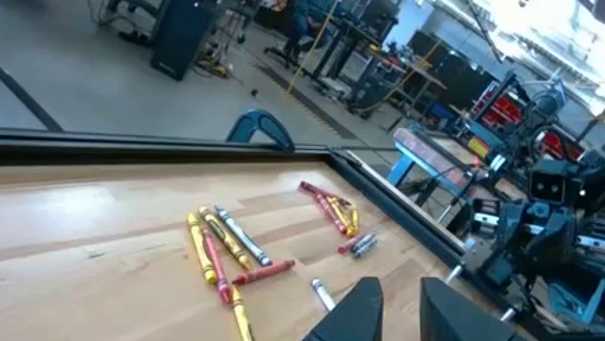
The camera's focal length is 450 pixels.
The yellow crayon at [210, 274] is on the left or the right of the end effector?
A) right B) left
B

The distance from the gripper fingertips to the grey crayon at [235, 227] is what?
A) 22 centimetres B) 13 centimetres C) 63 centimetres D) 37 centimetres
D

